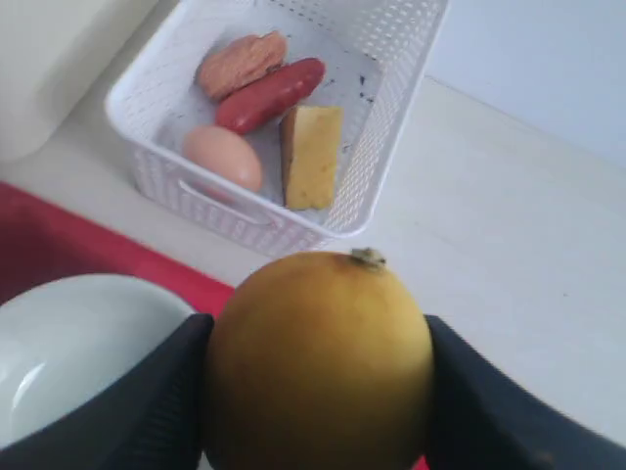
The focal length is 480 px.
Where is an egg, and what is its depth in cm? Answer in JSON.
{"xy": [223, 158], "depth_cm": 29.3}
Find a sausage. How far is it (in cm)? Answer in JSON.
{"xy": [269, 95], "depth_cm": 33.2}
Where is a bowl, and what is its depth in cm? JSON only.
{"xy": [68, 343], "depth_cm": 25.5}
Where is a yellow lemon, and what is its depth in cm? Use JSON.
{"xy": [322, 357], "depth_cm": 8.7}
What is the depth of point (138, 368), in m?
0.089
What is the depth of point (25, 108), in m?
0.262
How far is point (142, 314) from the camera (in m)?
0.248
